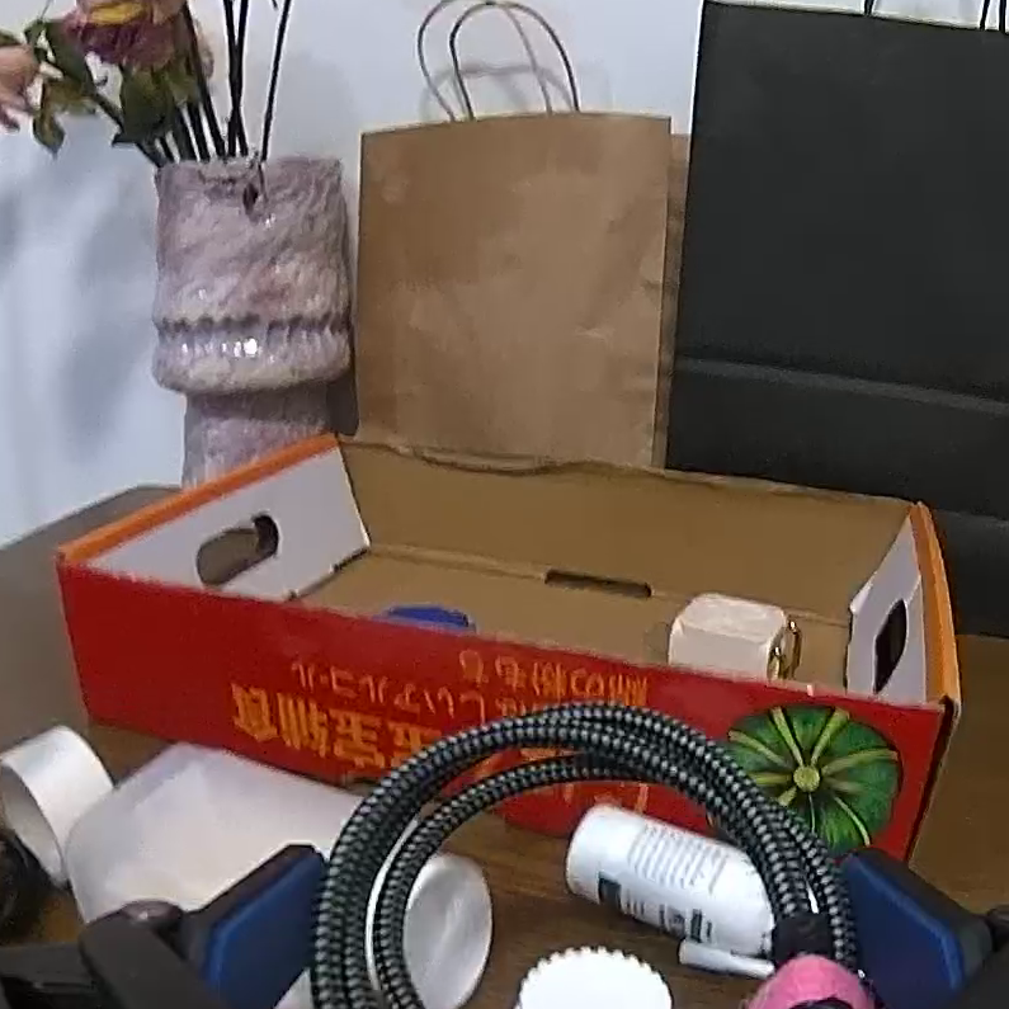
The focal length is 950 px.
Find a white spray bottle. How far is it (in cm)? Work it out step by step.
Pixel: (665, 871)
Opposite edges: (661, 931), (694, 833)
Size in pixels = √((694 − 661)² + (931 − 833)²) = 103 px
Real size ≈ 3.0 cm
Depth = focal length × real size ÷ size in pixels = 950 × 3.0 ÷ 103 = 27.7 cm
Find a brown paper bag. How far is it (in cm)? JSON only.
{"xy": [514, 278], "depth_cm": 53.0}
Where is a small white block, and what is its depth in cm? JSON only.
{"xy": [730, 637], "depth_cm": 38.7}
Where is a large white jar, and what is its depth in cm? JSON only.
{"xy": [202, 828], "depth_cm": 23.6}
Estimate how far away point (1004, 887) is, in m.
0.289
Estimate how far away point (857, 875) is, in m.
0.129
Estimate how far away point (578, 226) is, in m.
0.513
